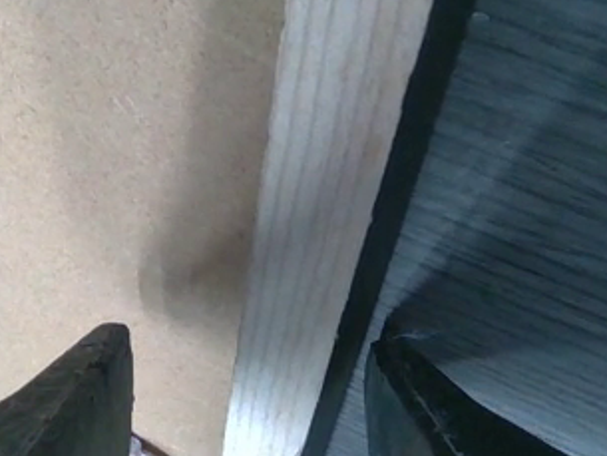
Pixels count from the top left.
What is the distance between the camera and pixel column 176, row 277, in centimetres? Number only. 15
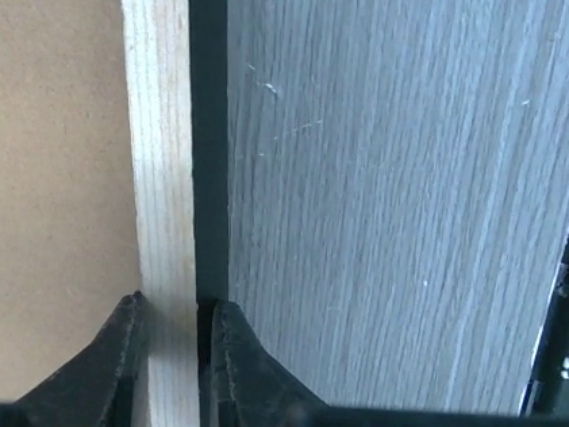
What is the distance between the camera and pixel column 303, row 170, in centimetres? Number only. 24
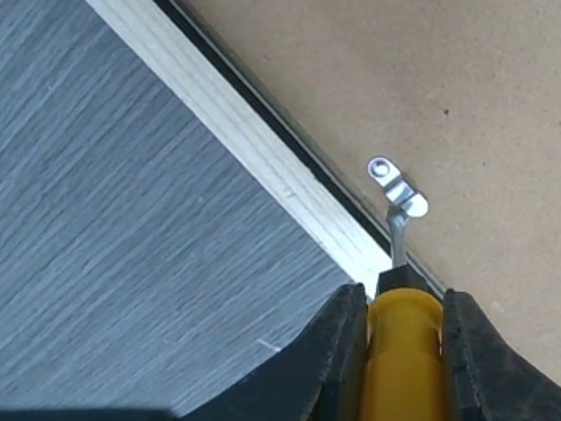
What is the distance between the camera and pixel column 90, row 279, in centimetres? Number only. 27
